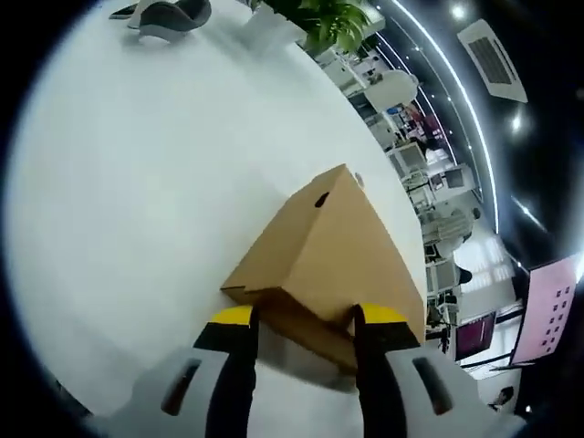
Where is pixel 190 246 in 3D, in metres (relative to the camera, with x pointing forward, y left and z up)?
(0.144, 0.096, -0.021)

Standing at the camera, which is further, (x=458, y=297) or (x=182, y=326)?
(x=458, y=297)

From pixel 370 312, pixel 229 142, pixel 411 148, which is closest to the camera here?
pixel 370 312

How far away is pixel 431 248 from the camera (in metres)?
3.270

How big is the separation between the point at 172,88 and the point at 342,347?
0.341 metres

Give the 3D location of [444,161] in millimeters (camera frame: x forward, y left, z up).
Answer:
(5006, -4823, 2060)

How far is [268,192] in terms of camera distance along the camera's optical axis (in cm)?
23.1

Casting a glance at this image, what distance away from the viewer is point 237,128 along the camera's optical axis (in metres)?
0.226

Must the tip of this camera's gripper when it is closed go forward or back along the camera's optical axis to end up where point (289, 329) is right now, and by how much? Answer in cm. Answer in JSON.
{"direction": "forward", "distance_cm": 2.0}

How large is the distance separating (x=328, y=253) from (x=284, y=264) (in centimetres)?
3.0

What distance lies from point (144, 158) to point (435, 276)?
10.178 feet

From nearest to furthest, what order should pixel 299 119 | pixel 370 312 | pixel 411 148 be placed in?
pixel 370 312 < pixel 299 119 < pixel 411 148

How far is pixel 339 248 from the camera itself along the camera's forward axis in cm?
12.8

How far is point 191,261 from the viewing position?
14.0 cm

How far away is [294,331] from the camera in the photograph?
142 mm

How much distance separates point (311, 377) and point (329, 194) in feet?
0.693

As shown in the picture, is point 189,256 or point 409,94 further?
point 409,94

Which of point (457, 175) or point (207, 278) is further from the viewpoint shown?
point (457, 175)

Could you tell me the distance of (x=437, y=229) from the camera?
2.939 metres

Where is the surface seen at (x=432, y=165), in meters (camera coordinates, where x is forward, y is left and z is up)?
(5.177, -4.349, 1.905)

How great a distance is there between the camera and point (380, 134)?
2610 millimetres

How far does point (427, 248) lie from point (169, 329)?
4.197 metres

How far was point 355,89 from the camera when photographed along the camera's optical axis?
8.627ft

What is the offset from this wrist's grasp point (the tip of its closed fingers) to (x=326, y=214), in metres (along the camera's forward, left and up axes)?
(0.008, -0.019, 0.056)

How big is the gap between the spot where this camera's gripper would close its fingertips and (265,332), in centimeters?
7.8

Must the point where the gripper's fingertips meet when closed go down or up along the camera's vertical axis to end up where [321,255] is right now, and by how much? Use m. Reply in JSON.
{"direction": "up", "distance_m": 0.031}

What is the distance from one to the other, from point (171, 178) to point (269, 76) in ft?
1.152
